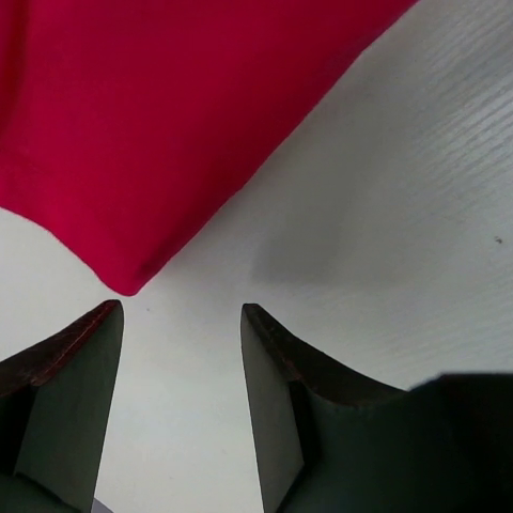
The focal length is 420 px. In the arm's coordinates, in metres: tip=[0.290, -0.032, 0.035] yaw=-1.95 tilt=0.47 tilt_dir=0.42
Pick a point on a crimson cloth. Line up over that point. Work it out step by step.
Crimson cloth: pixel (109, 120)
Going straight down, the gripper lands at: (203, 275)
Gap right in the picture ≈ -0.026 m
Gap up in the picture ≈ 0.062 m
Picture right, in the arm's axes = (cos(yaw), sin(yaw)) = (cos(-1.95), sin(-1.95)) = (-0.370, -0.929)
Picture up, in the arm's axes = (-sin(yaw), cos(yaw)) = (0.929, -0.370)
Move = gap right · picture right + gap up · picture up = -0.026 · (-0.370, -0.929) + 0.062 · (0.929, -0.370) = (0.067, 0.001) m
New position = tip + move = (0.290, -0.032) + (0.067, 0.001) = (0.357, -0.031) m
Length of the move = √(0.067² + 0.001²) = 0.067 m
Lined up to begin with (within 0.02 m)? 0.067 ≥ 0.02, so no
